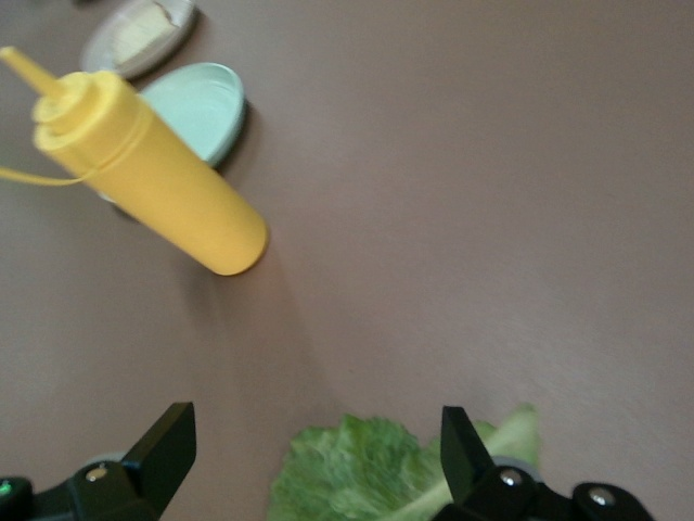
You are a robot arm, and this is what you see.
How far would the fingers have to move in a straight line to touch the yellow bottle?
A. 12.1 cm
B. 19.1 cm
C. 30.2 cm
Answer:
B.
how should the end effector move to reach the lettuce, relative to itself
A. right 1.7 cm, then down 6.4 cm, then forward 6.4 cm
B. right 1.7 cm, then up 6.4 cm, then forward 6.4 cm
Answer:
A.
